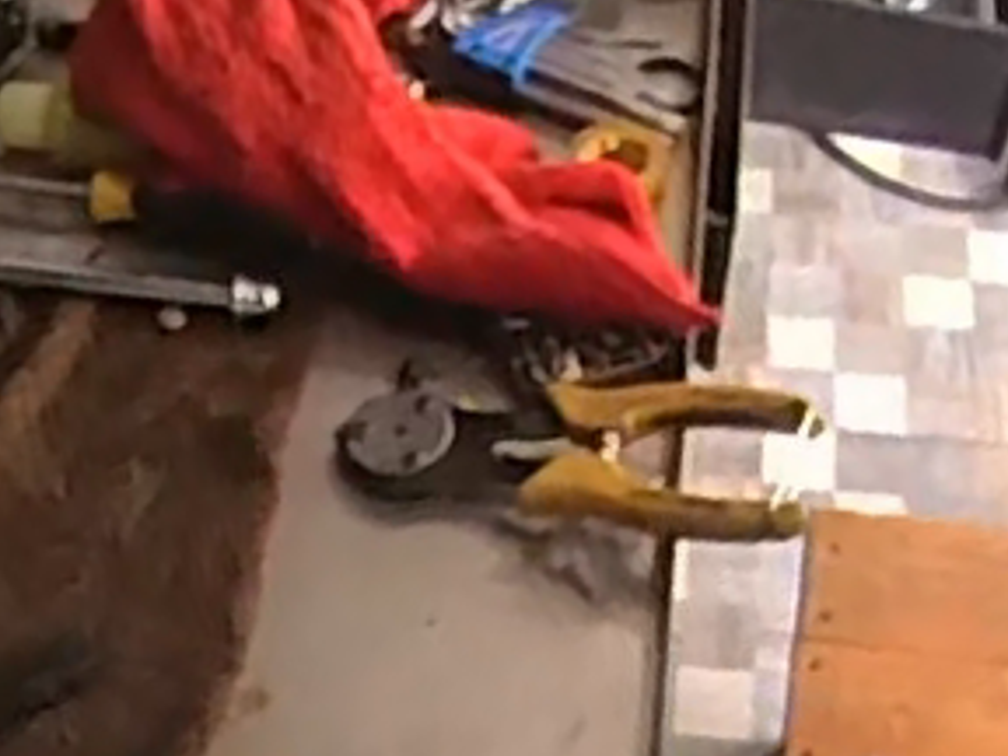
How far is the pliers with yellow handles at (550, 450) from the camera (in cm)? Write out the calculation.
Endpoints: (343, 420), (815, 441)
Real span ≈ 17.1 cm
Apparent span = √((815 − 343)² + (441 − 420)²) = 472 px
Focal length ≈ 1980 px
Distance from the camera = focal length × real span ÷ apparent span = 1980 × 17.1 ÷ 472 = 71.7 cm
